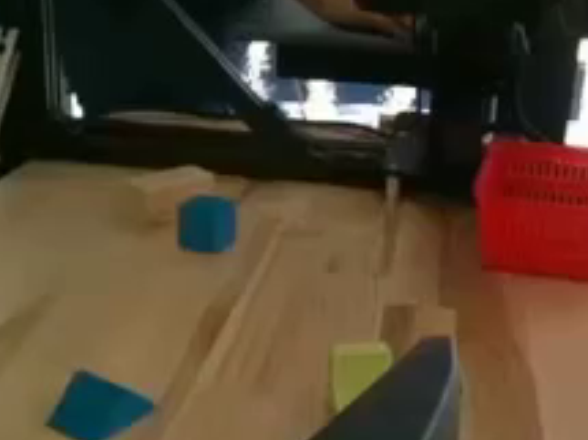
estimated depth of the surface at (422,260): 0.61 metres
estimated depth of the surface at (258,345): 0.50 metres
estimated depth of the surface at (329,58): 1.11 metres
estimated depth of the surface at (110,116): 0.80 metres
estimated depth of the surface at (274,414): 0.43 metres
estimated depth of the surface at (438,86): 0.73 metres
